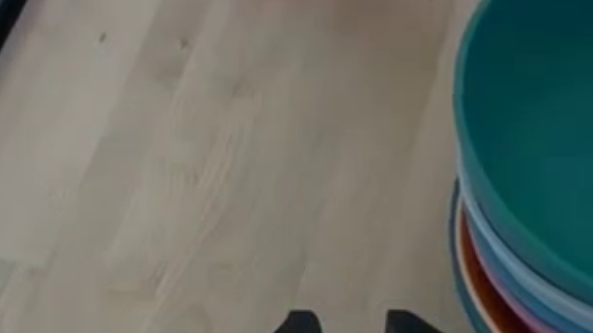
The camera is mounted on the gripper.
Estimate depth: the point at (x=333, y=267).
Maybe 363mm.

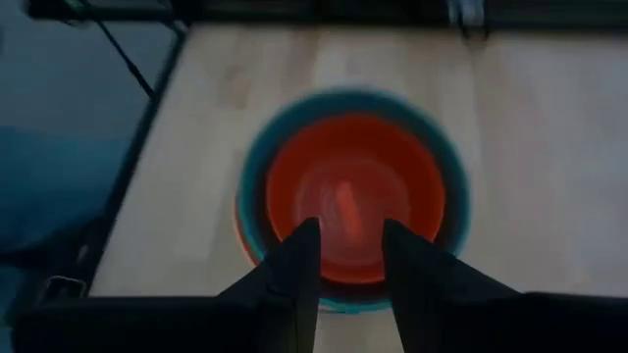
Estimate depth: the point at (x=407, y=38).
Maybe 472mm.

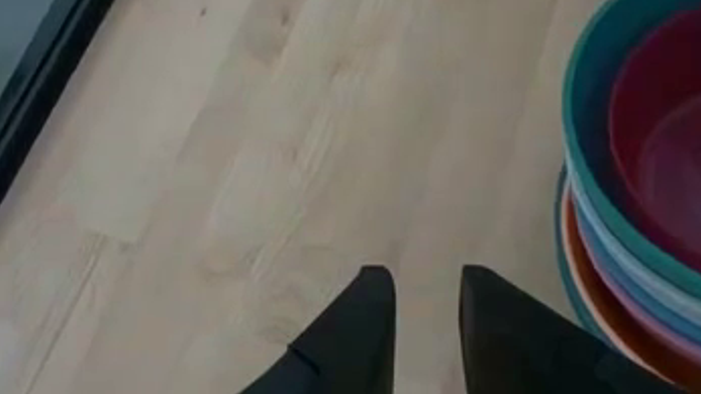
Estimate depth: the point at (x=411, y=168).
Maybe 392mm.

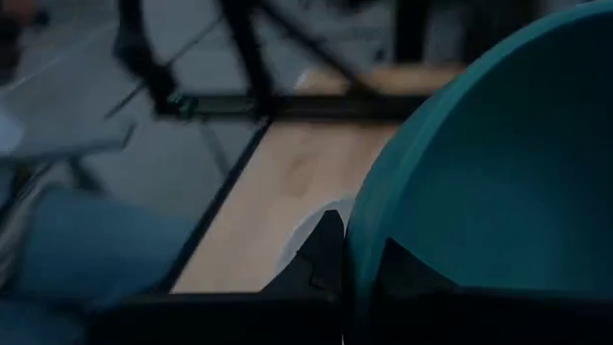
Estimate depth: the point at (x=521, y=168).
Maybe 129mm.

